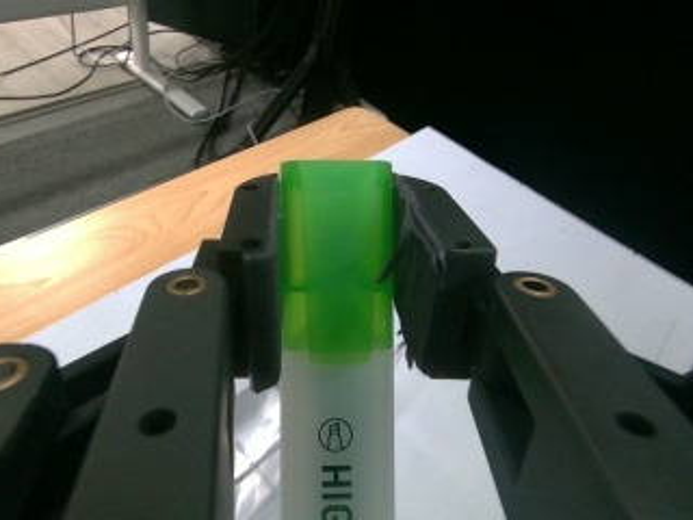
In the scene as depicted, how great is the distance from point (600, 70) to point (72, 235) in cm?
104.2

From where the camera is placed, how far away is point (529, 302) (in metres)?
0.074

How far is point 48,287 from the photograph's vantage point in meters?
0.319

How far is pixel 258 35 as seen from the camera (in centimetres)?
168.4

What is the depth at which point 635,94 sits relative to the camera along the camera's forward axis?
0.977 metres

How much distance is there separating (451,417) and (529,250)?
0.656 ft

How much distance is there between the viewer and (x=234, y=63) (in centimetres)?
177.4

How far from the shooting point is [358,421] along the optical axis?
3.80 inches

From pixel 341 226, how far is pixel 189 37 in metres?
2.241

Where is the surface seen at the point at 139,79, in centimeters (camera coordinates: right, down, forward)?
(-77.1, -67.4, 168.1)

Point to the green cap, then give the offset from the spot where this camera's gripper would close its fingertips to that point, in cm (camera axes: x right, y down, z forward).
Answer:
(336, 252), offset (0.3, 0.3, -1.1)

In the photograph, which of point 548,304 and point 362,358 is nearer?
point 548,304

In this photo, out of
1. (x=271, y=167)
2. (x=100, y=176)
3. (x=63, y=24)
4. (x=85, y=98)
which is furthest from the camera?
(x=63, y=24)

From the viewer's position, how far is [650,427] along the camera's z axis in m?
0.054

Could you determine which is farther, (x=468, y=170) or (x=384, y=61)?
(x=384, y=61)

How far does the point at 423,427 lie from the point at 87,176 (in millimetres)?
1313

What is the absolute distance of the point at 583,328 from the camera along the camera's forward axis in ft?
0.227

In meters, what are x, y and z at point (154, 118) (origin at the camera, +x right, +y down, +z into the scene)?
(-0.656, -0.485, 1.550)
